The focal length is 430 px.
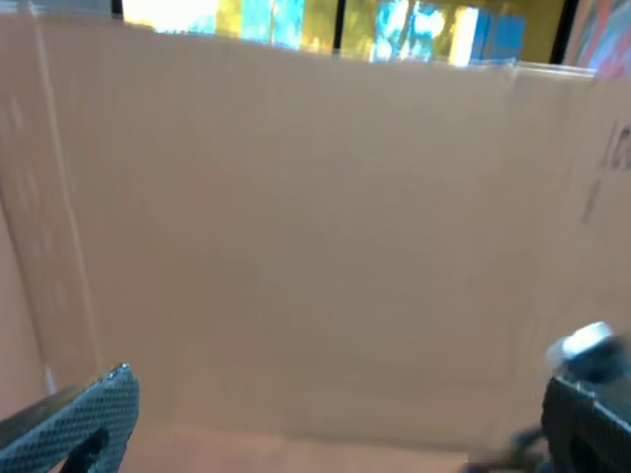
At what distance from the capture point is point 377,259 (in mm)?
743

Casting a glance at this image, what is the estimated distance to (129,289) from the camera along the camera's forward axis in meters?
0.79

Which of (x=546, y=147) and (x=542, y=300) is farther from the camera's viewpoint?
(x=542, y=300)

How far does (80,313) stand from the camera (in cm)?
81.9

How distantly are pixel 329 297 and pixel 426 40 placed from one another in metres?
1.75

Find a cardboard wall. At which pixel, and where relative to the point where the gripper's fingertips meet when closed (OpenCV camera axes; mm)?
(314, 225), offset (-5, -53, 629)

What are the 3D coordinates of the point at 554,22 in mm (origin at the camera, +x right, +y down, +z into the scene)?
(1147, -1029, 1967)

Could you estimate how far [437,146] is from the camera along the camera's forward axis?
0.66 metres

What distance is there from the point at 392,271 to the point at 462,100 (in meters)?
0.30

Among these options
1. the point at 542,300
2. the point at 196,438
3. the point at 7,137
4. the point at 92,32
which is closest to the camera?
the point at 92,32

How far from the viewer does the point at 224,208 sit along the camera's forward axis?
2.366 feet

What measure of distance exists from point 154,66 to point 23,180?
30.1 cm

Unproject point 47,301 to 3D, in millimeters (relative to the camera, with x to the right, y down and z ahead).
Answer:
(-490, 119, 812)

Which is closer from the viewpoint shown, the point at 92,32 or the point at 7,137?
the point at 92,32

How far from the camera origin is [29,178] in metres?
0.72

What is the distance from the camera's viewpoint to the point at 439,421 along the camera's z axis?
879mm

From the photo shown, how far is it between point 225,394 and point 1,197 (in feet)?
1.75

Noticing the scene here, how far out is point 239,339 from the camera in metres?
0.82
